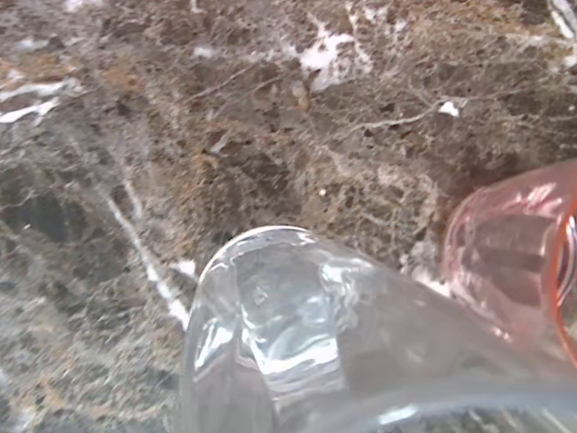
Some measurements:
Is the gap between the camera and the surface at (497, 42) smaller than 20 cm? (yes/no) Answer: No.
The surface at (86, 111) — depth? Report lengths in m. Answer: 0.255 m.
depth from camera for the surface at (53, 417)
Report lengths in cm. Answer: 25.5 cm.
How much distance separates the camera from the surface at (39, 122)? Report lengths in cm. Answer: 25.0 cm.
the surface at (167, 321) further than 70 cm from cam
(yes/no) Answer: No.
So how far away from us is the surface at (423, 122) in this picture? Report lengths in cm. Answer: 29.5 cm.
